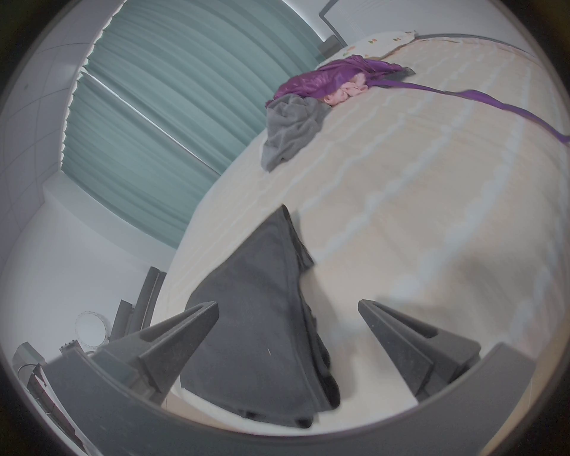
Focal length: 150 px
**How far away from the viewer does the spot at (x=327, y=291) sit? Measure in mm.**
Its depth is about 131 millimetres.

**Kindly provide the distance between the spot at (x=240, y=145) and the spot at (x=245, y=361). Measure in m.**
Roughly 1.671 metres.

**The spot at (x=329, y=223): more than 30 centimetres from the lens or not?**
nope

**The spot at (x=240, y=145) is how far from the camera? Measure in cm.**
Close to 141.2 centimetres.

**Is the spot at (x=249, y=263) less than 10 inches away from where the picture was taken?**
yep

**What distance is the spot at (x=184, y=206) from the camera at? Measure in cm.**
It's about 179.8 centimetres away.

